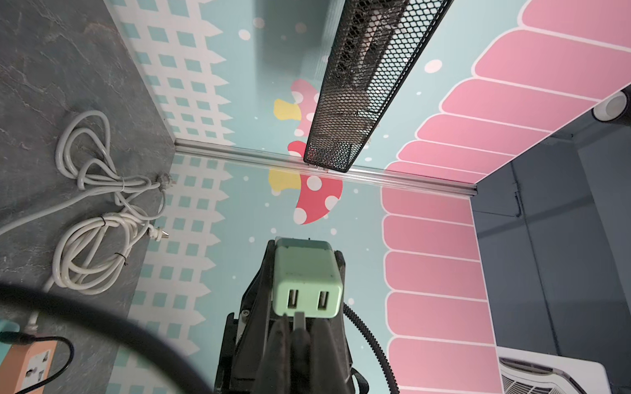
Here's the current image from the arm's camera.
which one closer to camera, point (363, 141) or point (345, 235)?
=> point (363, 141)
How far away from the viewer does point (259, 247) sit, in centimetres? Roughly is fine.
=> 76
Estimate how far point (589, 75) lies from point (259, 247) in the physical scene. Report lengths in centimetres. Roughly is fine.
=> 78
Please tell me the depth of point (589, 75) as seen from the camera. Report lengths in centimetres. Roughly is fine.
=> 54
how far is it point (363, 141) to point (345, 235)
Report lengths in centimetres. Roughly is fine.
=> 44
